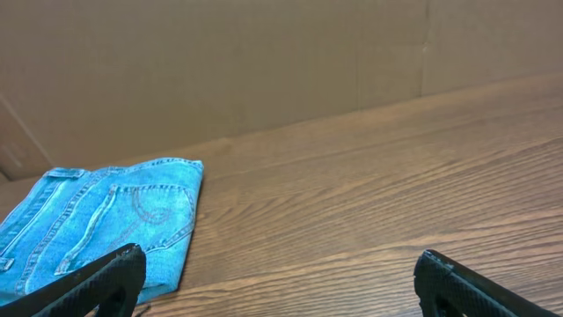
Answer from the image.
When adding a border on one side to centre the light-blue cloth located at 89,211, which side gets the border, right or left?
left

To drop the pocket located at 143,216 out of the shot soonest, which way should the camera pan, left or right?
right

